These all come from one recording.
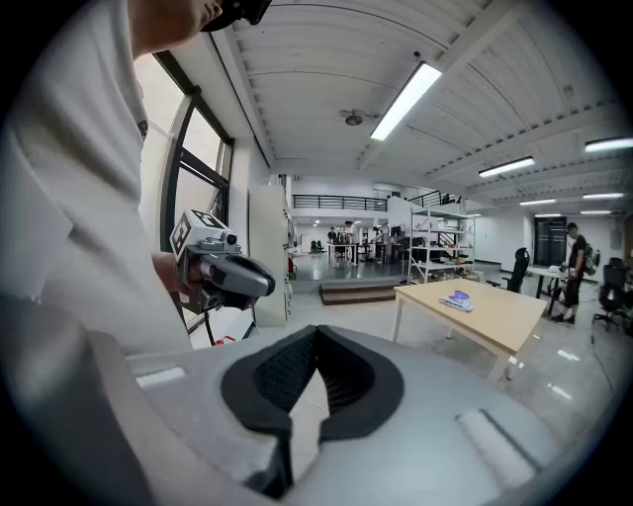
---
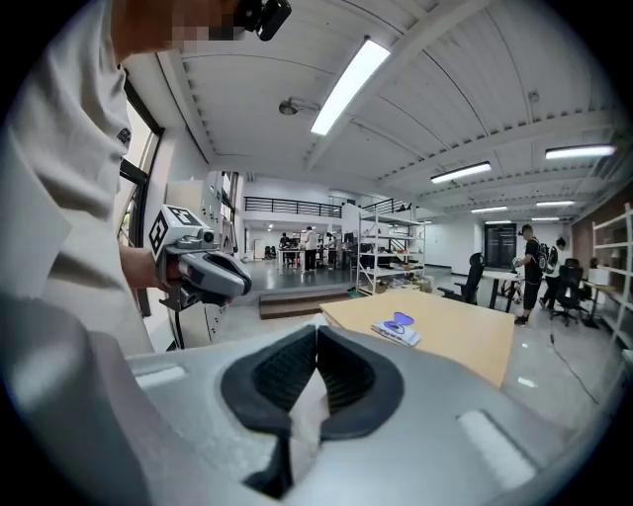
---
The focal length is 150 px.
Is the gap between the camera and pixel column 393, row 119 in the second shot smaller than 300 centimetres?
yes
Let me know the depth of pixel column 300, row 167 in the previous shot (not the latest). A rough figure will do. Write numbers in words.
three hundred three centimetres
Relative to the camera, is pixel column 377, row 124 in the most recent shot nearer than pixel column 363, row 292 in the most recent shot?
yes
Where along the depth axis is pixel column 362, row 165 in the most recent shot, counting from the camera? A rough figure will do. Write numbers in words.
two hundred ninety-six centimetres
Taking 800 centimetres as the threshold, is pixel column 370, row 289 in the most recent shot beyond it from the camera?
no
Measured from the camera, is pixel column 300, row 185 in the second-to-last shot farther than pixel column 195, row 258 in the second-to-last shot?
yes
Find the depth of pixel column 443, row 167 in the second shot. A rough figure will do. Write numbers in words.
two hundred thirty-five centimetres
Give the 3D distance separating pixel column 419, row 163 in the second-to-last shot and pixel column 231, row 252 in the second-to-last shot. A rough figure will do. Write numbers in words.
four hundred ten centimetres
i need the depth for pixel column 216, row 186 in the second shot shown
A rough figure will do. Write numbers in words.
two hundred ninety-eight centimetres
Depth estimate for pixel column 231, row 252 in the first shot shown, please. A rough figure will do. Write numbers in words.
twenty-four centimetres
